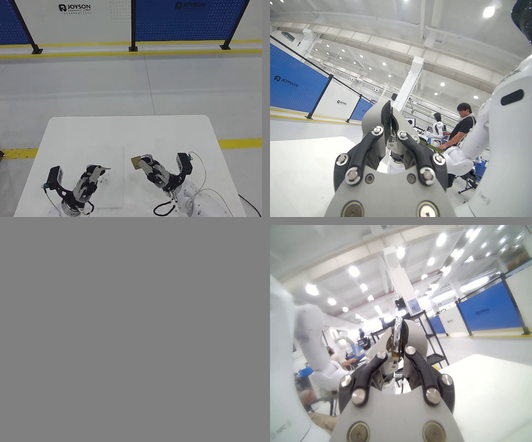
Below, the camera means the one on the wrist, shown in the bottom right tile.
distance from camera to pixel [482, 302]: 2285 millimeters
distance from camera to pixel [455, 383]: 460 millimeters
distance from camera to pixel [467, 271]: 5529 millimeters
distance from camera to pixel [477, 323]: 2671 millimeters
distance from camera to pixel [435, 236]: 3305 millimeters
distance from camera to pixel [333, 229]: 2549 millimeters
